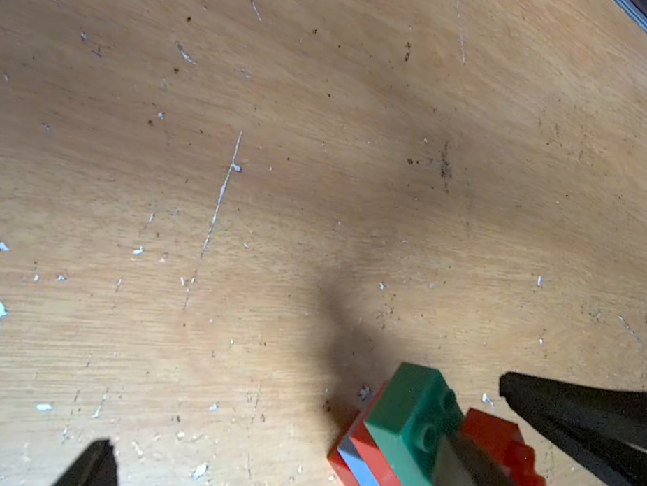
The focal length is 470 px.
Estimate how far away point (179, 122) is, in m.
0.220
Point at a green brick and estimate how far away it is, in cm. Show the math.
Position in the image: (416, 414)
Opposite edges: (391, 468), (460, 425)
Size in the image = √((460 − 391)² + (468 − 425)²) = 81 px
Physical size ≈ 3.3 cm
Depth = focal length × physical size ÷ size in the image = 470 × 3.3 ÷ 81 = 19.1 cm
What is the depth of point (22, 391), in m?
0.174
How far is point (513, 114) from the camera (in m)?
0.399
